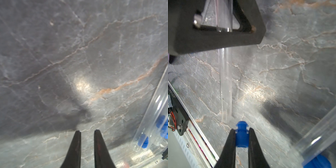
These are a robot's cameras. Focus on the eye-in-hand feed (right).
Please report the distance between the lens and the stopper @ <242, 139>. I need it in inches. about 3.2 inches
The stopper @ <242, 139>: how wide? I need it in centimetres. about 1.1 centimetres
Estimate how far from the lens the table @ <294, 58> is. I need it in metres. about 0.094 metres
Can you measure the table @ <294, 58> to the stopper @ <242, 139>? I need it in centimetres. about 8.7 centimetres
